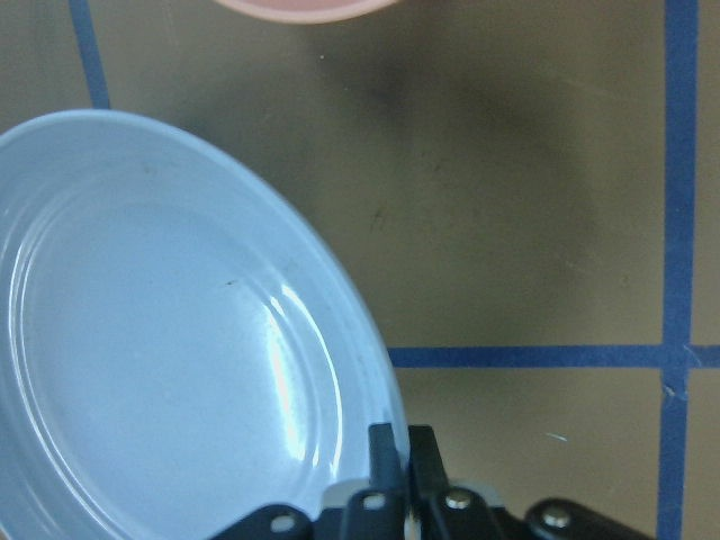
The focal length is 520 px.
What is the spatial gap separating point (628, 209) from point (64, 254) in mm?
218

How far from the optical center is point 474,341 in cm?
22.7

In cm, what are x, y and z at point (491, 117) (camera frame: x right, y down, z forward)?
(5.0, -5.9, 20.3)

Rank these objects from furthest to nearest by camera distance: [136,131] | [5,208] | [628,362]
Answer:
[628,362], [5,208], [136,131]

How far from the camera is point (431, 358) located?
23.4 cm

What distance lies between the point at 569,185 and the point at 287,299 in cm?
11.7

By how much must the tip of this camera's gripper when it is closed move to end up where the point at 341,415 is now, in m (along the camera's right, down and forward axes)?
(-0.019, -0.006, 0.026)

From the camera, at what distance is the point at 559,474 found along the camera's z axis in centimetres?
23.4

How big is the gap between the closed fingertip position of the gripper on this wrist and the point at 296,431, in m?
0.052

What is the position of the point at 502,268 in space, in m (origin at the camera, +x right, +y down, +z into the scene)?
(0.058, -0.001, 0.217)

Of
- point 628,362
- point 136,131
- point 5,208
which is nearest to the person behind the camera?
point 136,131

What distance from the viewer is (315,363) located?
0.630 feet

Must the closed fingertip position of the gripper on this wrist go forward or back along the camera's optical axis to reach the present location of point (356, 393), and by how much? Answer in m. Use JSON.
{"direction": "forward", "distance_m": 0.020}

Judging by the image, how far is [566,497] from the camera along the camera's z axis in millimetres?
236

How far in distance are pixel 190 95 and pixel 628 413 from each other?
0.233 m

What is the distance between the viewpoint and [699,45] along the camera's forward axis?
0.181m

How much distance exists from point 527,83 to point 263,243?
115mm

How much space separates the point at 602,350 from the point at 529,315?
1.28 inches

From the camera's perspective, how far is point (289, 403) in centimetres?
19.7

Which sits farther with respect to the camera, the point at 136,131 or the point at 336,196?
the point at 336,196

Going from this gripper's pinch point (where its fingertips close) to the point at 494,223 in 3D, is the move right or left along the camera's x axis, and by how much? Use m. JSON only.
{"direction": "right", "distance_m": 0.042}

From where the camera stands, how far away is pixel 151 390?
0.687ft

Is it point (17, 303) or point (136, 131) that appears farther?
point (17, 303)

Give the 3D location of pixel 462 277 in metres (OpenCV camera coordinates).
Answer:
(0.043, 0.003, 0.222)

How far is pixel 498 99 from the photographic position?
201 millimetres

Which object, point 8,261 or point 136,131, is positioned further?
point 8,261

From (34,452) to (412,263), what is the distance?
0.577 feet
